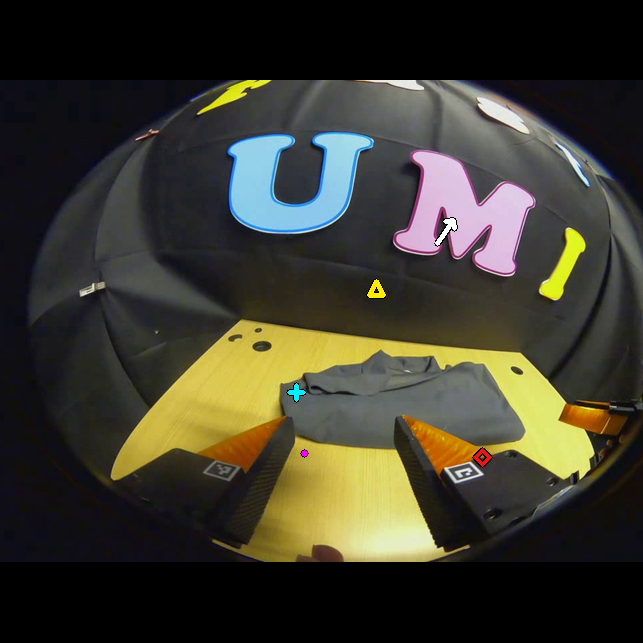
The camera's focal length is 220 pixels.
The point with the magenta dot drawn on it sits 0.29 m from the camera.
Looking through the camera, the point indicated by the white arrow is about 0.36 m away.
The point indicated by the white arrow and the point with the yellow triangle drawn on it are 0.27 m apart.
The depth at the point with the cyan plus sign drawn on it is 0.42 m.
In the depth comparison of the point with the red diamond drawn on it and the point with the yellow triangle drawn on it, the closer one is the point with the red diamond drawn on it.
